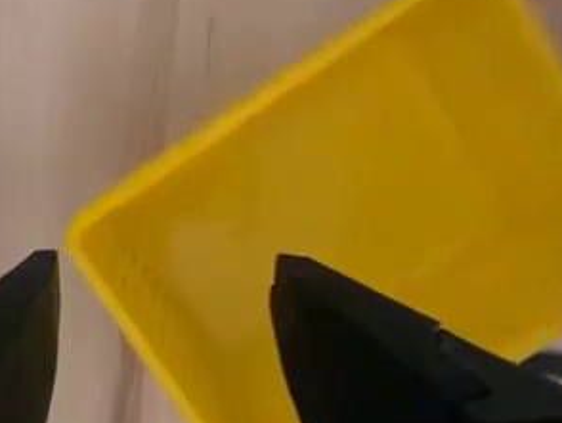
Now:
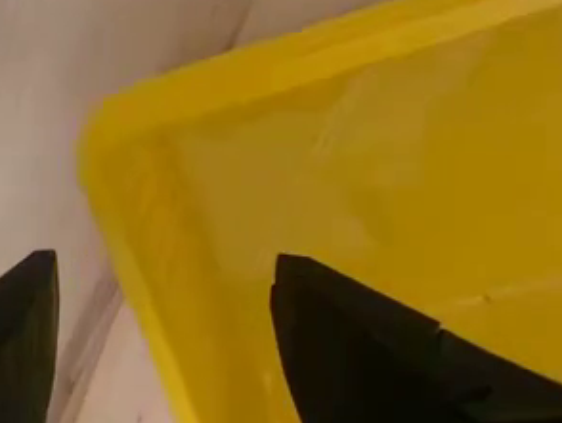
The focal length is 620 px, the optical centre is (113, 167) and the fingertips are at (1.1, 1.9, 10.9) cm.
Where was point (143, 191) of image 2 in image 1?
[129, 272]
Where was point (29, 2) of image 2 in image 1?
[18, 168]
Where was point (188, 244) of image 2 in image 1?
[174, 311]
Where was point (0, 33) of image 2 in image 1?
[6, 200]
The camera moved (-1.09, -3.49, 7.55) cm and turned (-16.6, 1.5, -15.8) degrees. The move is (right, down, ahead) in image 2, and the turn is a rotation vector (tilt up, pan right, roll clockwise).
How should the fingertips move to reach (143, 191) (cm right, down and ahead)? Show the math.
Same point in image 1: (129, 272)
Lens distortion: small
Corrected for the turn = (129, 272) rotated by (16.6, -1.5, 15.8) degrees = (108, 91)
Parallax in y = 91 - 191 = -100 px
Pixels from centre = 91 - 167 = -76 px
Depth = (focal length * move down - pixels from centre * move ahead) / parallax = (620 * (-3.49) - (-76) * 7.55) / (-100) = (-2163.8 - (-573.8)) / (-100) = -1590 / (-100) = 15.9 cm
Right of the camera = (x - centre x) * depth / focal length = (143 - 113) * 15.9 / 620 = 0.8 cm
Down from the camera = (y - centre y) * depth / focal length = (191 - 167) * 15.9 / 620 = 0.6 cm
Offset = (right, down, depth) - fingertips = (0.8, 0.6, 15.9) - (1.1, 1.9, 10.9) = (-0.3, -1.3, 5.0) cm
Would closing now pinch that exact spot? no
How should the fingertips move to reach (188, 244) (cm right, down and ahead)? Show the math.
Same point in image 1: (174, 311)
Lens distortion: small
Corrected for the turn = (174, 311) rotated by (16.6, -1.5, 15.8) degrees = (140, 140)
Parallax in y = 140 - 244 = -104 px
Pixels from centre = 140 - 167 = -27 px
Depth = (focal length * move down - pixels from centre * move ahead) / parallax = (620 * (-3.49) - (-27) * 7.55) / (-104) = (-2163.8 - (-203.85)) / (-104) = -1959.95 / (-104) = 18.8 cm
Right of the camera = (x - centre x) * depth / focal length = (188 - 113) * 18.8 / 620 = 2.3 cm
Down from the camera = (y - centre y) * depth / focal length = (244 - 167) * 18.8 / 620 = 2.3 cm
Offset = (right, down, depth) - fingertips = (2.3, 2.3, 18.8) - (1.1, 1.9, 10.9) = (1.2, 0.4, 7.9) cm
Would closing now pinch that exact spot? no
